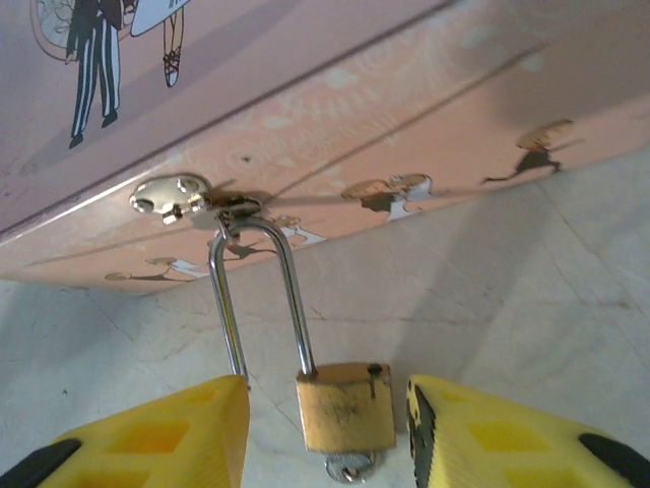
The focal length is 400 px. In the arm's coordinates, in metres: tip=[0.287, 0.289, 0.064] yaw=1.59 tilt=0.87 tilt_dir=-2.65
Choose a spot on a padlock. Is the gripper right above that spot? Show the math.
Padlock: at (345, 407)
Going straight down, the gripper lands at: (379, 387)
Offset right in the image ≈ -0.010 m
Offset up in the image ≈ -0.006 m
Image right, in the arm's axes = (cos(yaw), sin(yaw)) = (cos(1.59), sin(1.59)) = (-0.019, 1.000)
Image up, in the arm's axes = (-sin(yaw), cos(yaw)) = (-1.000, -0.019)
Move = offset right · image right + offset up · image up = -0.010 · (-0.019, 1.000) + (-0.006) · (-1.000, -0.019) = (0.006, -0.010) m
Target = tip + move = (0.287, 0.289) + (0.006, -0.010) = (0.293, 0.279) m
Length of the move = √(0.006² + (-0.010)²) = 0.012 m
Lined up (within 0.02 m)? 0.012 < 0.02, so yes
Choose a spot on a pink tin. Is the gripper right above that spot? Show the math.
Pink tin: at (305, 61)
Going straight down, the gripper lands at: (379, 387)
Offset right in the image ≈ 0.016 m (measured in the arm's xy plane; from this camera angle, the point appears left of the landing spot)
Offset up in the image ≈ 0.060 m
Image right, in the arm's axes = (cos(yaw), sin(yaw)) = (cos(1.59), sin(1.59)) = (-0.019, 1.000)
Image up, in the arm's axes = (-sin(yaw), cos(yaw)) = (-1.000, -0.019)
Move = offset right · image right + offset up · image up = 0.016 · (-0.019, 1.000) + 0.060 · (-1.000, -0.019) = (-0.060, 0.015) m
Target = tip + move = (0.287, 0.289) + (-0.060, 0.015) = (0.227, 0.304) m
Length of the move = √((-0.060)² + 0.015²) = 0.062 m
Lined up (within 0.02 m)? 0.062 ≥ 0.02, so no
